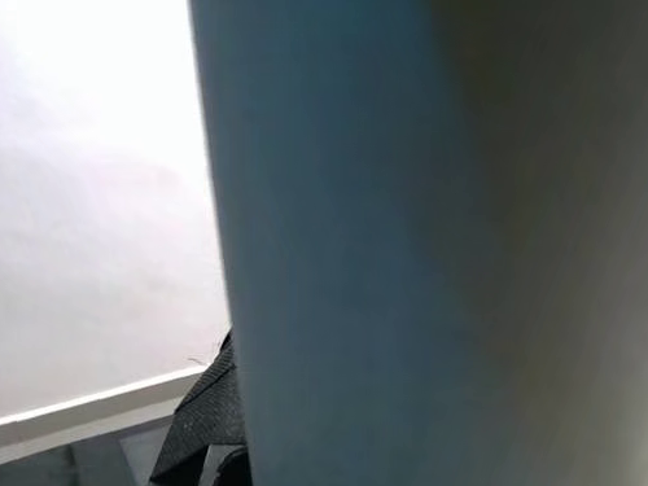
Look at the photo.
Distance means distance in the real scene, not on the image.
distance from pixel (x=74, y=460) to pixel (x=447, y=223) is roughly 45.6 centimeters
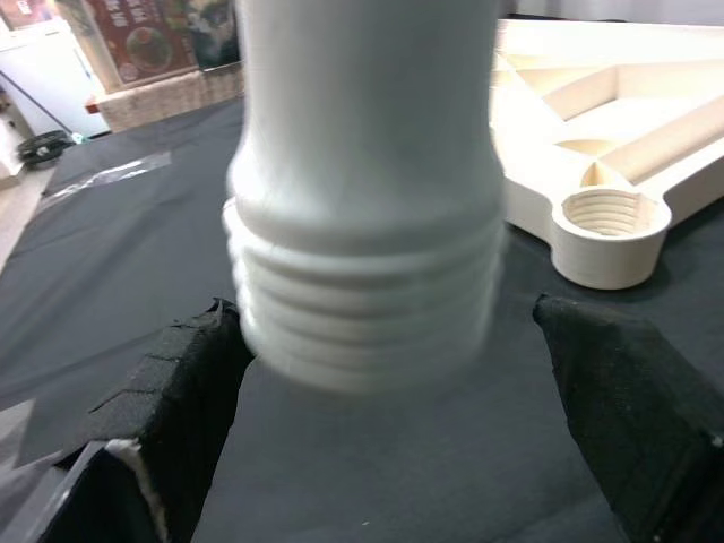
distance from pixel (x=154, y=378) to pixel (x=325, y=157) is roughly 4.1 centimeters
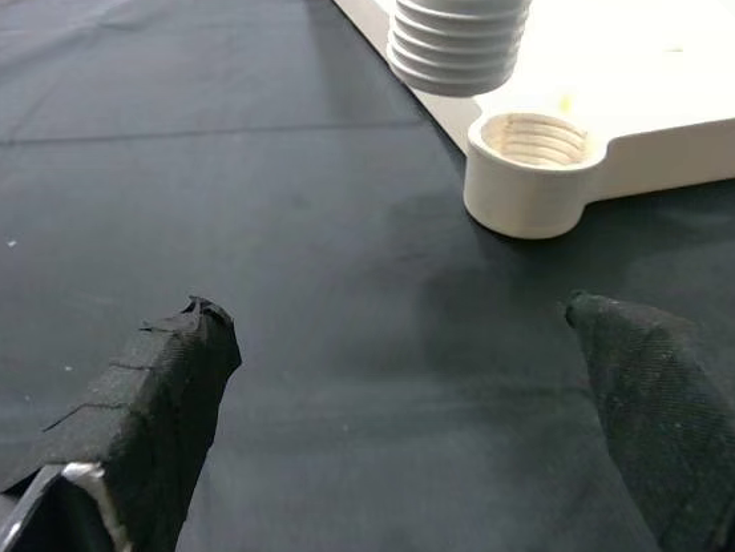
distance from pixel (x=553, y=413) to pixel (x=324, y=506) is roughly 7.6 centimeters
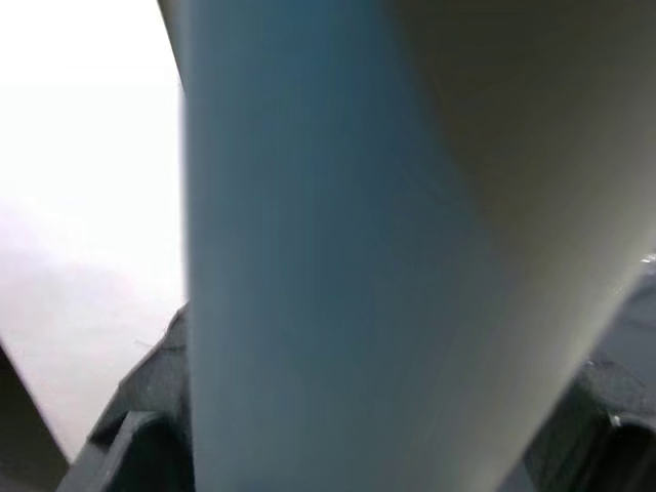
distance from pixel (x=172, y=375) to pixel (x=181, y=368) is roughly 0.2 centimeters
